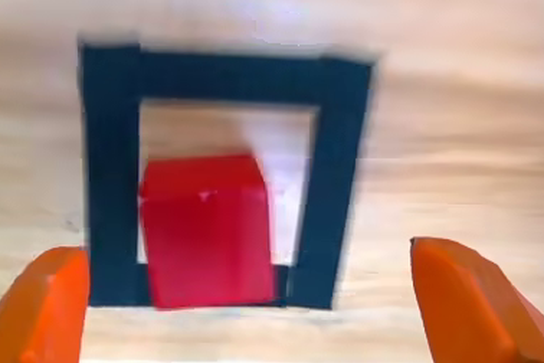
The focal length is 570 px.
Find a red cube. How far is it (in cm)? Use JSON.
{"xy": [203, 205], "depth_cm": 17.4}
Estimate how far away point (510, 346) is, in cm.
9.6
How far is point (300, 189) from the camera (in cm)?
21.7
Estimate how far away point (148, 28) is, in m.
0.190
